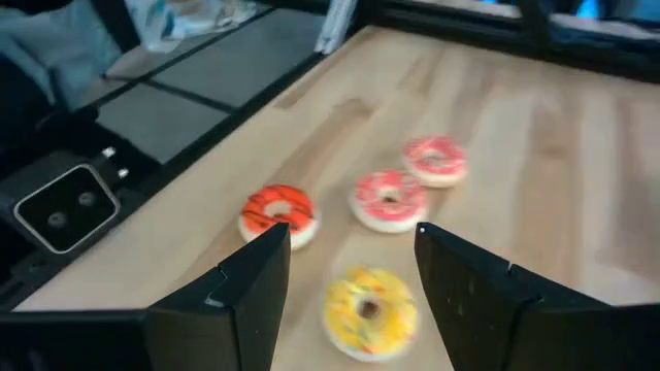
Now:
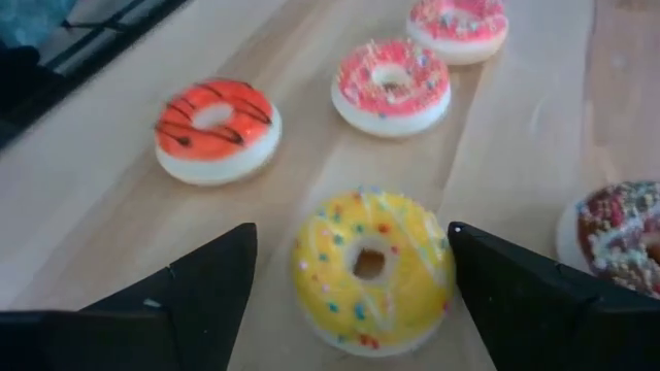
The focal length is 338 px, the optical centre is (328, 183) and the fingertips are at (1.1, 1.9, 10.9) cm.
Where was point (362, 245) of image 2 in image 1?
[366, 298]
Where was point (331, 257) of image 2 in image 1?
[348, 302]
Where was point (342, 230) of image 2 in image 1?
[355, 288]
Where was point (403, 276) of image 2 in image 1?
[389, 318]
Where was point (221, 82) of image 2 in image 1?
[283, 188]
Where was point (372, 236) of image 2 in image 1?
[372, 293]
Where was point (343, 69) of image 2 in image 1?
[360, 187]
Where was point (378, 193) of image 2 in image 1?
[377, 268]
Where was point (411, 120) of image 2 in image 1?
[400, 223]
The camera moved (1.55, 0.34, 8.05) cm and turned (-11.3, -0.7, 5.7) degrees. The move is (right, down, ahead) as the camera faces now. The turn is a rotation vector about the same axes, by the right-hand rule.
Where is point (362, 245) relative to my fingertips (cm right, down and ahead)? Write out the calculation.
Same point in image 1: (366, 298)
Lens distortion: small
With the camera's turn undone = (366, 298) rotated by (11.3, 0.7, -5.7) degrees = (376, 223)
Disparity in y = 223 − 245 = -22 px
Pixels from centre = 223 − 183 = 40 px
Depth = (focal length × move down − pixels from centre × move ahead) / disparity = (338 × 0.34 − 40 × 8.05) / (-22) = (114.92 − 322) / (-22) = -207.08 / (-22) = 9.4 cm
Right of the camera = (x − centre x) × depth / focal length = (362 − 328) × 9.4 / 338 = 0.9 cm
Down from the camera = (y − centre y) × depth / focal length = (245 − 183) × 9.4 / 338 = 1.7 cm
Offset = (right, down, depth) − fingertips = (0.9, 1.7, 9.4) − (1.1, 1.9, 10.9) = (-0.2, -0.2, -1.5) cm
Between the fingers? yes
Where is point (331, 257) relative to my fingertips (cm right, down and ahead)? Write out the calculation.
Same point in image 1: (348, 302)
Lens distortion: small
With the camera's turn undone = (348, 302) rotated by (11.3, 0.7, -5.7) degrees = (359, 229)
Disparity in x = 359 − 331 = 28 px
Pixels from centre = 359 − 328 = 31 px
Depth = (focal length × move right − pixels from centre × move ahead) / disparity = (338 × 1.55 − 31 × 8.05) / 28 = (523.9 − 249.55) / 28 = 274.35 / 28 = 9.8 cm
Right of the camera = (x − centre x) × depth / focal length = (331 − 328) × 9.8 / 338 = 0.1 cm
Down from the camera = (y − centre y) × depth / focal length = (257 − 183) × 9.8 / 338 = 2.1 cm
Offset = (right, down, depth) − fingertips = (0.1, 2.1, 9.8) − (1.1, 1.9, 10.9) = (-1.0, 0.2, -1.1) cm
Between the fingers? yes
